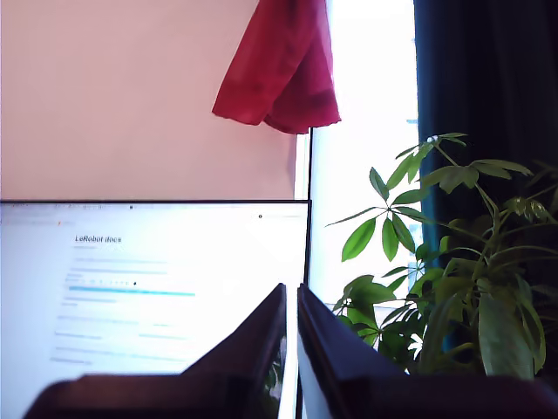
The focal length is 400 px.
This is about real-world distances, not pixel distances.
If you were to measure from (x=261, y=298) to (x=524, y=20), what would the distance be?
509 millimetres

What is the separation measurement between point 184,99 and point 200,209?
0.914 feet

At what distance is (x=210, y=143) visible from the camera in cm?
70.3

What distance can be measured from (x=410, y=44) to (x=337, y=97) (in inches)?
5.84

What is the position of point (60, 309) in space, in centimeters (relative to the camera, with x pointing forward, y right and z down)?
(55.0, -30.8, 13.8)

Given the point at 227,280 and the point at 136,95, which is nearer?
the point at 227,280

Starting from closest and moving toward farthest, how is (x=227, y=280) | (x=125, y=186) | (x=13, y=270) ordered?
1. (x=227, y=280)
2. (x=13, y=270)
3. (x=125, y=186)

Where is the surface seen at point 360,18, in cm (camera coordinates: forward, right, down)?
(68.4, 13.1, -32.8)

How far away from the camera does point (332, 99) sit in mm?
614

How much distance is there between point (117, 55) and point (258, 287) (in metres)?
0.550

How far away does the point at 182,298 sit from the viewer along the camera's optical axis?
511mm

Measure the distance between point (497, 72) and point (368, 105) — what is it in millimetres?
191

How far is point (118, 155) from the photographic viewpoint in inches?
28.39

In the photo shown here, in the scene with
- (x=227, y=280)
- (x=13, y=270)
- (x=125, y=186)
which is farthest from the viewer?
(x=125, y=186)

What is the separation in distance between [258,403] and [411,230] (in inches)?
21.22

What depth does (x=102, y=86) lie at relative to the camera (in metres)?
0.749

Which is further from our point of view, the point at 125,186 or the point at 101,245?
the point at 125,186

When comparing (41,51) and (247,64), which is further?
(41,51)

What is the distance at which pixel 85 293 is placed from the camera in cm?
54.7

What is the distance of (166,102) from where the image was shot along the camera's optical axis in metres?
0.727

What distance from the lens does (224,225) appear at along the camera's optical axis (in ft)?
1.721

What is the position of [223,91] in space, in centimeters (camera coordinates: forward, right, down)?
(55.0, -8.4, -16.4)

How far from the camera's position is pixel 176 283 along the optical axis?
51.8 centimetres
